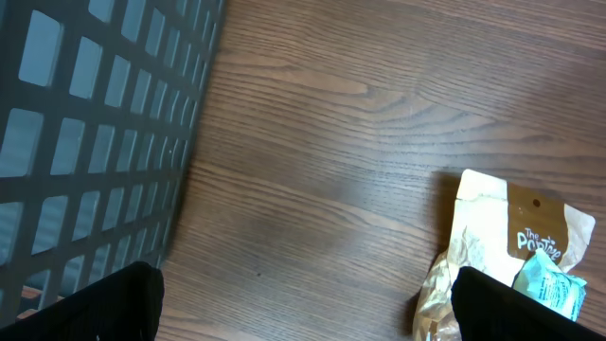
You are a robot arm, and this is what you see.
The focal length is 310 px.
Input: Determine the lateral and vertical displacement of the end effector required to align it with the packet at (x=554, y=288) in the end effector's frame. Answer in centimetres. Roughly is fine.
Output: 20 to the right, 11 down
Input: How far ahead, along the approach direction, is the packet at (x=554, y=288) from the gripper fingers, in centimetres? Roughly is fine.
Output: 10
